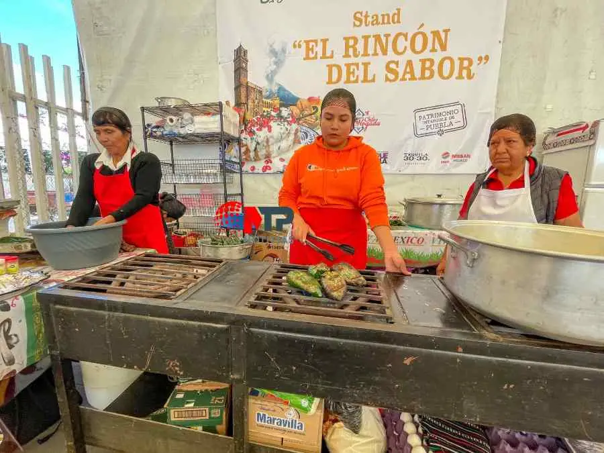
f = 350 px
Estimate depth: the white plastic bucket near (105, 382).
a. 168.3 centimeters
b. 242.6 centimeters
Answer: a. 168.3 centimeters
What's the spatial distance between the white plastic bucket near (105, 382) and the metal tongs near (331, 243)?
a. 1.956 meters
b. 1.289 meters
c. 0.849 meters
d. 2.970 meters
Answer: b. 1.289 meters
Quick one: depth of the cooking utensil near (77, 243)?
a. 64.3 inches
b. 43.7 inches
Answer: a. 64.3 inches
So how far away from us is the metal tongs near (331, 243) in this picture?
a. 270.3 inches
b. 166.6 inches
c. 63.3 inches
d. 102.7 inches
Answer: c. 63.3 inches
